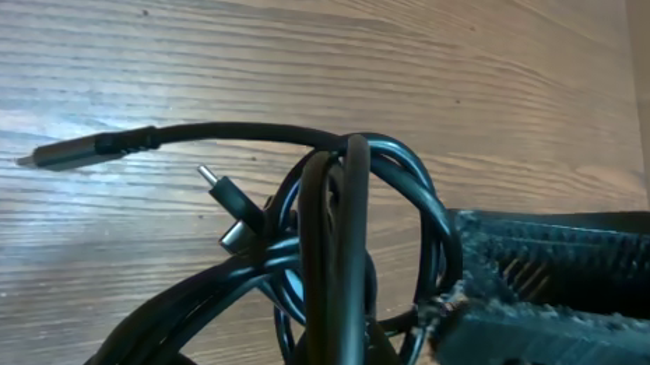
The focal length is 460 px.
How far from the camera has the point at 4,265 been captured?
0.245 meters

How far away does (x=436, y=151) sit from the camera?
0.445m

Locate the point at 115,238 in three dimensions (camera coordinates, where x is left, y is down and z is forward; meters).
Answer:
(0.123, 0.033, 0.276)

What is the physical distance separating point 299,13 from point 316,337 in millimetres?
335

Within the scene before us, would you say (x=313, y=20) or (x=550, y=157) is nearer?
(x=313, y=20)

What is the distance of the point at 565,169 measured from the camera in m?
0.592

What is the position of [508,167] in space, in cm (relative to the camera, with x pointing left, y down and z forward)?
(-21.3, -1.8, 51.6)

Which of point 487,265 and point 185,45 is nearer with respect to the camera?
point 487,265

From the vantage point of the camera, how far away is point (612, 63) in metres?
0.719

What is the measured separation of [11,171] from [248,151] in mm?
138

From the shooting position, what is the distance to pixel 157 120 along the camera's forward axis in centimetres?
29.6

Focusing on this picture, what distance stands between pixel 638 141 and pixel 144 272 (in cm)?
81.1

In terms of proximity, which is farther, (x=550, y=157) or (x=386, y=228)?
(x=550, y=157)

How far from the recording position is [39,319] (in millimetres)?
251

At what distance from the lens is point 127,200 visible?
0.924ft

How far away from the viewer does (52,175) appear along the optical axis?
261 millimetres

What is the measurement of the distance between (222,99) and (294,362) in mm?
274
